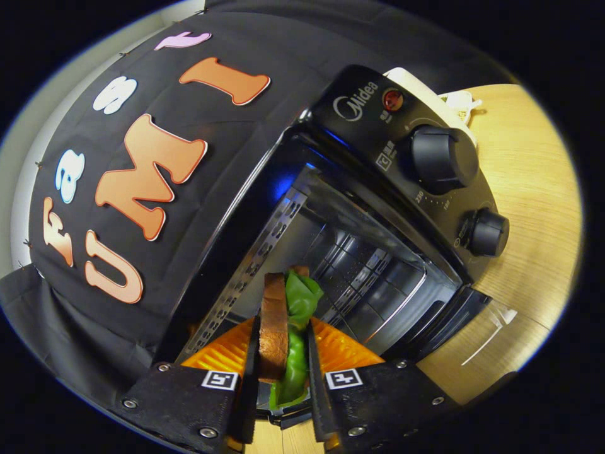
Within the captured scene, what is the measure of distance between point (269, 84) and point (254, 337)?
64.7 cm

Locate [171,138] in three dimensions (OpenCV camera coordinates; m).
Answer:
(-0.349, -0.287, 0.433)

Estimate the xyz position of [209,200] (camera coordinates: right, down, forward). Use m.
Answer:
(-0.241, -0.083, 0.498)

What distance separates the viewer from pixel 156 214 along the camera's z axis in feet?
1.558

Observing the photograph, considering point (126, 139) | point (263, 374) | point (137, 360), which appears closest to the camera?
point (263, 374)

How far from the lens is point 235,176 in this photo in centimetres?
49.6

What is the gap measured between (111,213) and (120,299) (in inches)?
15.25

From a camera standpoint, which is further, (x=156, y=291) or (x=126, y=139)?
(x=156, y=291)

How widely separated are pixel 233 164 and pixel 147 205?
0.285 metres

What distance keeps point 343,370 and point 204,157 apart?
55.9 centimetres

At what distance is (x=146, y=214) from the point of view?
18.42 inches

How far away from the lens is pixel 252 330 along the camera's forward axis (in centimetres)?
10.5

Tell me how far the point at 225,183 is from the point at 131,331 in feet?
2.718

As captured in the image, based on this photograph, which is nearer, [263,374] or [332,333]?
[263,374]

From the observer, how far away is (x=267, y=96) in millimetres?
458

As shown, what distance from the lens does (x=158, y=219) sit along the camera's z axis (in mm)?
480

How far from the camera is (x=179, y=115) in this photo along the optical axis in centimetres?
42.0

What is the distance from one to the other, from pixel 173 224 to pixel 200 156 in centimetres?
22.7

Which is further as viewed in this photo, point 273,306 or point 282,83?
point 282,83

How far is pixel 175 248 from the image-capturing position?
0.511m

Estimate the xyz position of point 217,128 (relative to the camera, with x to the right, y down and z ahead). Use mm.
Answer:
(-218, -304, 455)

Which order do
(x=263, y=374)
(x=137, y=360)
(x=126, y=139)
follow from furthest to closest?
1. (x=137, y=360)
2. (x=126, y=139)
3. (x=263, y=374)

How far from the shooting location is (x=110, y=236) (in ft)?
1.489
